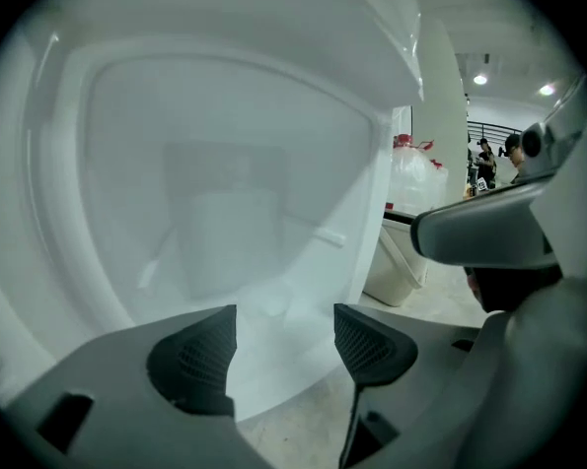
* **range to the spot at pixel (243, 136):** 19.4 cm
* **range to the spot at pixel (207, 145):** 17.3 cm
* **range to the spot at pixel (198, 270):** 22.8 cm
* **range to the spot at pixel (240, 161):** 21.0 cm
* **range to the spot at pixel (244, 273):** 28.4 cm
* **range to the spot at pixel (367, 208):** 16.0 cm
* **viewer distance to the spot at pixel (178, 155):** 15.6 cm
